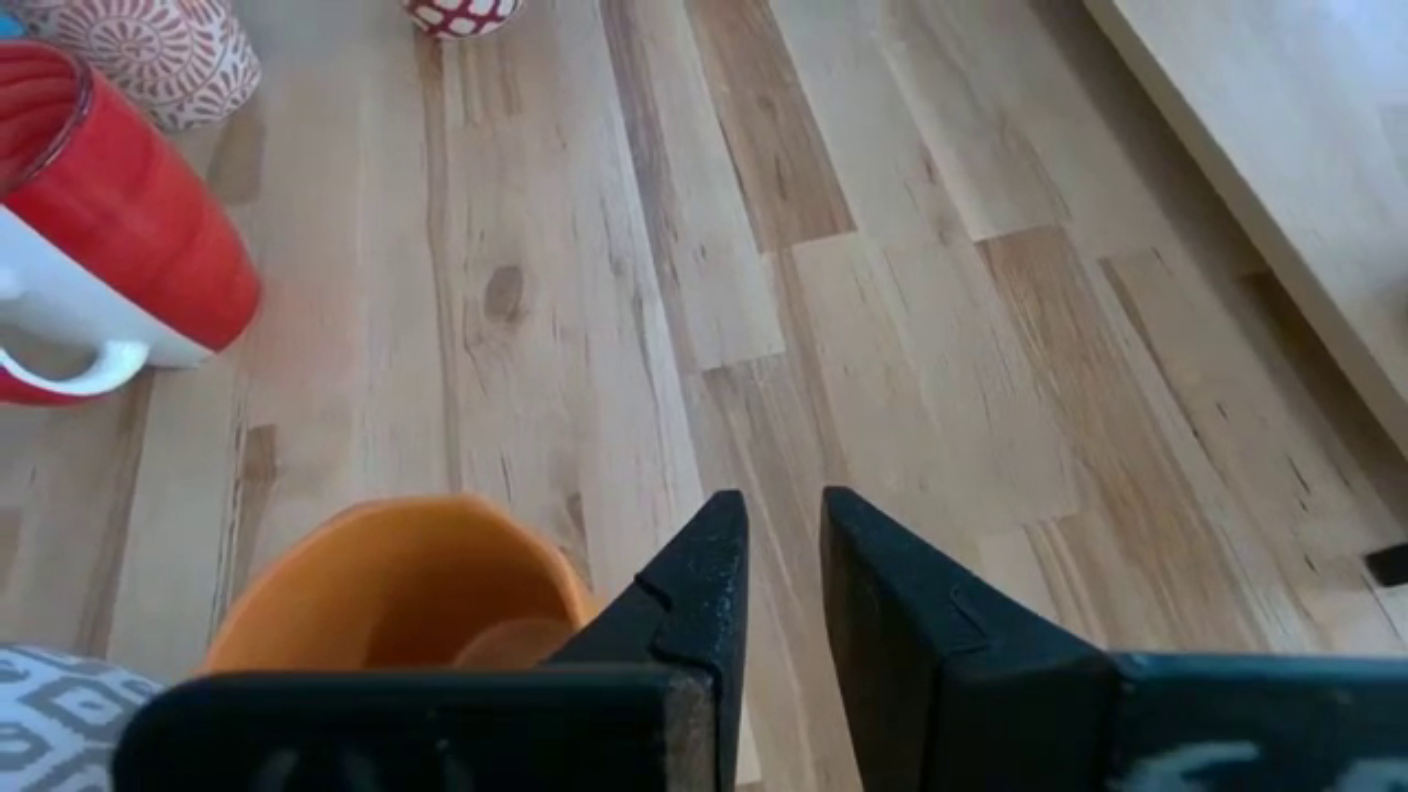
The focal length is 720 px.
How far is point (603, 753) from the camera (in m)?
0.036
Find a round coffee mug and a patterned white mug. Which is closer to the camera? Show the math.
Round coffee mug: pixel (423, 584), depth ≈ 19.7 cm
Patterned white mug: pixel (168, 47), depth ≈ 33.3 cm
Depths: 19.7 < 33.3
Closer to the camera: round coffee mug
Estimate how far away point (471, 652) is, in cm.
23.6
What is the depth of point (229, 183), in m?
0.352
